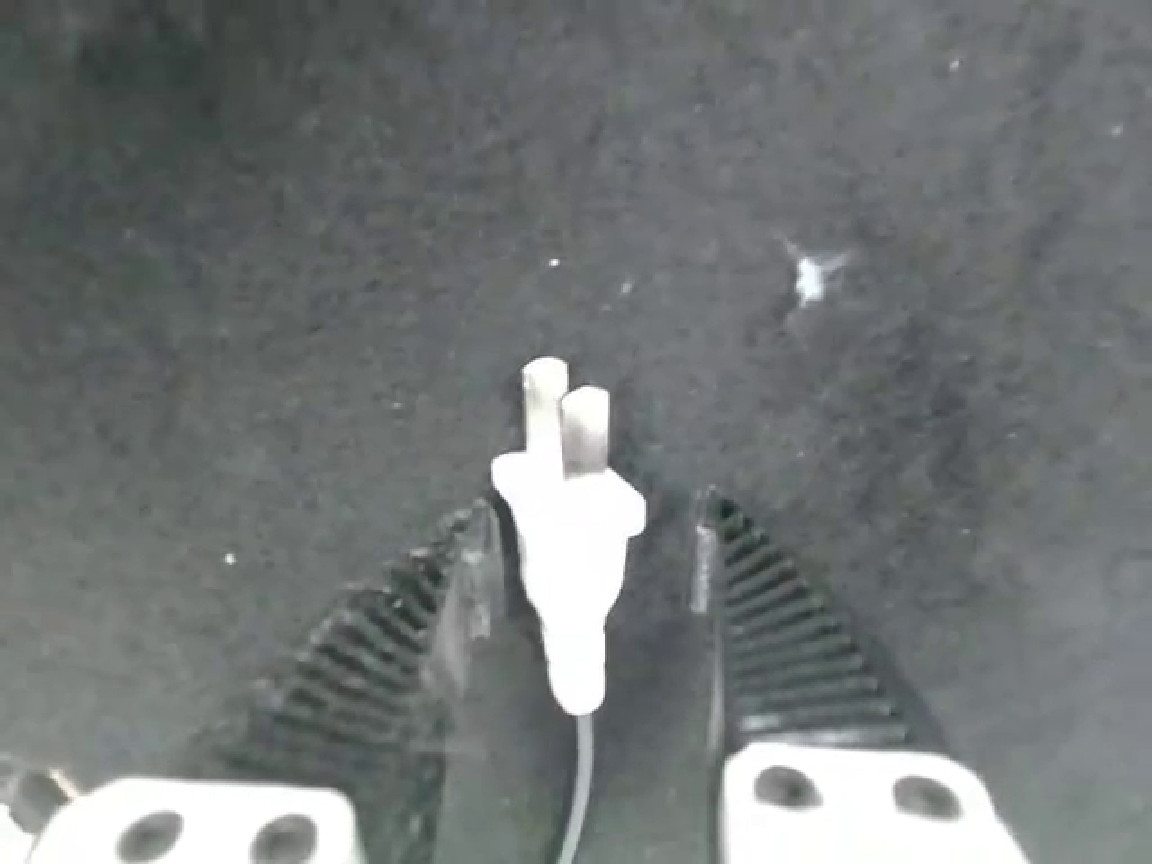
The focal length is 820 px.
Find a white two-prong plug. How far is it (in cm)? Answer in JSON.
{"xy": [573, 542], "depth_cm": 11.2}
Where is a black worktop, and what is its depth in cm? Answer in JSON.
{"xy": [272, 216], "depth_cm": 10.3}
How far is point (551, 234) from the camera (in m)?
0.108
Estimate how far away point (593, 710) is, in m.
0.134
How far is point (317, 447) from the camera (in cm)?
11.5
